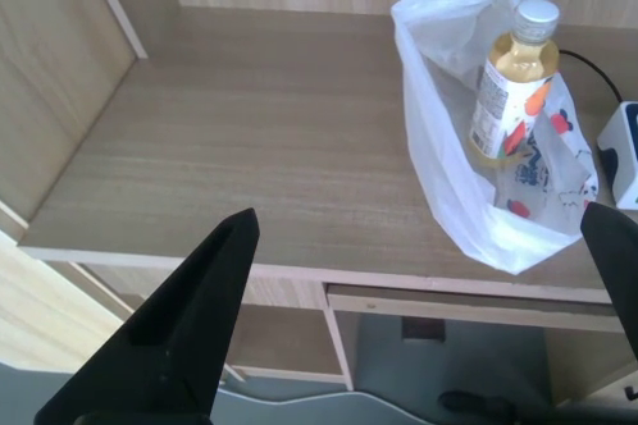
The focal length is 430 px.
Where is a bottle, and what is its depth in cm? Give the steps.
Position in the image: (523, 58)
Edge pixels: (483, 72), (546, 94)
Size in pixels = √((546 - 483)² + (94 - 72)²) = 67 px
True size ≈ 6.7 cm
Depth = focal length · true size / size in pixels = 430 · 6.7 / 67 = 43.0 cm
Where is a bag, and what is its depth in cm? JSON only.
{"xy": [511, 234], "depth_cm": 35.5}
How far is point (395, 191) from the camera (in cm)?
48.2
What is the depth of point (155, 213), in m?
0.460
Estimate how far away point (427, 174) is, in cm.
41.9
